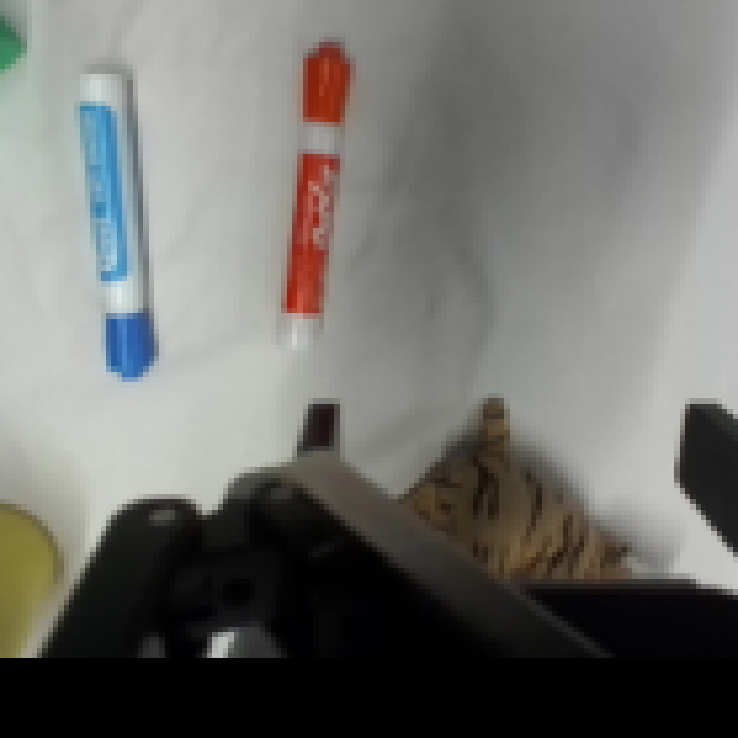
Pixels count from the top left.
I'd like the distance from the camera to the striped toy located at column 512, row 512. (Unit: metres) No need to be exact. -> Somewhere near 0.29 m.
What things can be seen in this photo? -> There is a white and blue marker, a red marker, a striped tiger-like item, part of a yellow object, a bit of a green object, and a black gripper.
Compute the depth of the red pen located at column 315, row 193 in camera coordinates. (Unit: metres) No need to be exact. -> Roughly 0.25 m.
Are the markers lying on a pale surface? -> Yes, the markers are lying on a pale surface.
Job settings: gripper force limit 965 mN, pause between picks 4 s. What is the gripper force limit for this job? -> The gripper force limit is 965 mN.
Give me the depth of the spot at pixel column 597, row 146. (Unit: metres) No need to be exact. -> I'd say 0.27 m.
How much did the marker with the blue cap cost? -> Can't tell from the photo.
